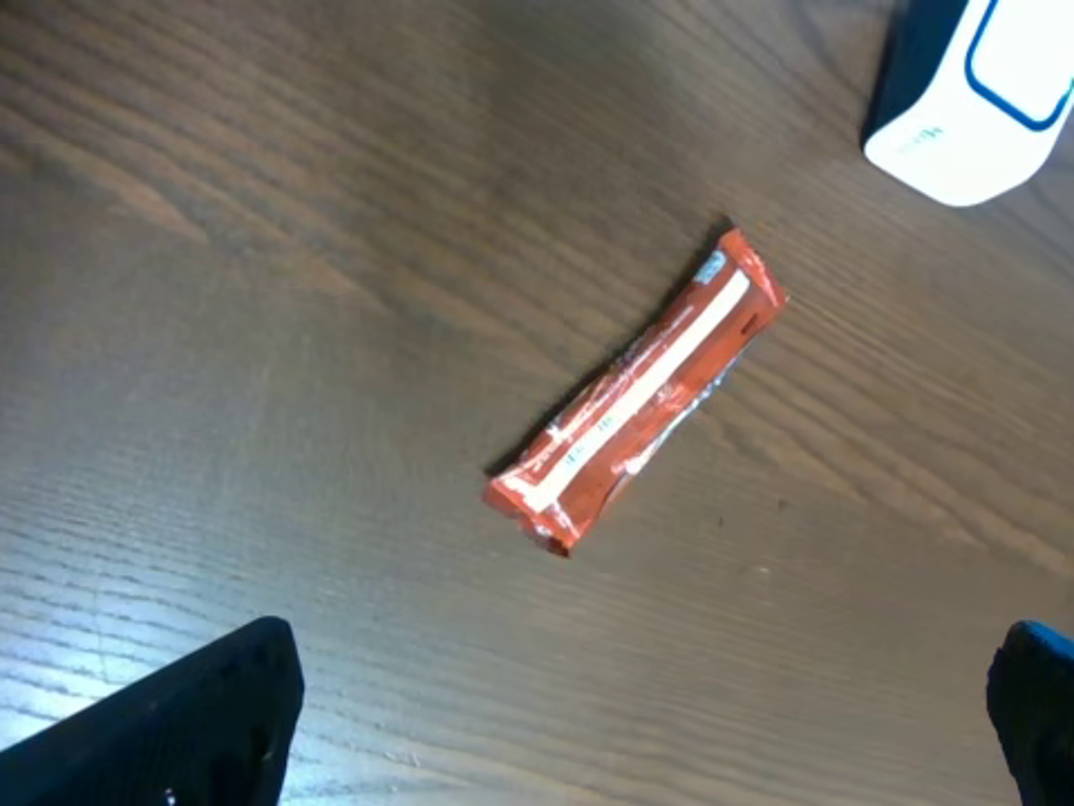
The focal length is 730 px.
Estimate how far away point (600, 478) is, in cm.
33.5
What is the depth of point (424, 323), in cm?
30.8
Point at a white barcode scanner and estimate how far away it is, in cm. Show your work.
Pixel: (990, 57)
Edges: (891, 51), (1067, 117)
Span in the image = √((1067 - 891)² + (117 - 51)²) = 188 px
Actual span ≈ 9.9 cm
Distance = focal length × actual span / span in the image = 730 × 9.9 / 188 = 38.4 cm
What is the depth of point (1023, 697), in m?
0.09
